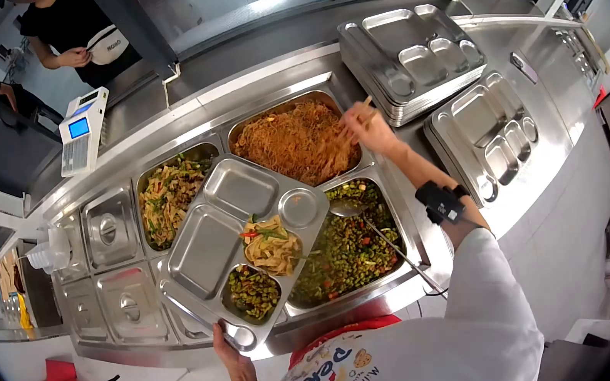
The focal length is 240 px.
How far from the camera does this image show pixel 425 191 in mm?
312

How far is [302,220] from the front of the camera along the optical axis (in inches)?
17.88

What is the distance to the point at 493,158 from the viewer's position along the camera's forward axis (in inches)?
18.73

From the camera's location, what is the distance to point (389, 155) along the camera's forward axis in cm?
40.1

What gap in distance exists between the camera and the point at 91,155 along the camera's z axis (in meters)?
0.483

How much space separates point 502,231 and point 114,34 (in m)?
1.452

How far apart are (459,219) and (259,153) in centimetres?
46.3

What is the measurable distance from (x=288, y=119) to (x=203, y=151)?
278 millimetres

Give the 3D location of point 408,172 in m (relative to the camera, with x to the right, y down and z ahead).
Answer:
(0.179, -0.028, 0.380)

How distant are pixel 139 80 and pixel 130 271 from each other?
0.588m

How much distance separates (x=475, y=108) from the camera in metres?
0.488

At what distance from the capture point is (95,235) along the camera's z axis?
595mm

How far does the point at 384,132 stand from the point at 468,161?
258mm

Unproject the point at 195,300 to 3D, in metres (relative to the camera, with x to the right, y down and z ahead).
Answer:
(-0.226, 0.240, 0.424)

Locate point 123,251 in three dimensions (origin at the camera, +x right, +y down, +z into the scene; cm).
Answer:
(-57.2, 21.5, 57.4)

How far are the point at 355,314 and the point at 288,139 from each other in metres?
0.457

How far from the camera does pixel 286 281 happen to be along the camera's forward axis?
0.423 m

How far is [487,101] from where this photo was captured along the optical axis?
484mm
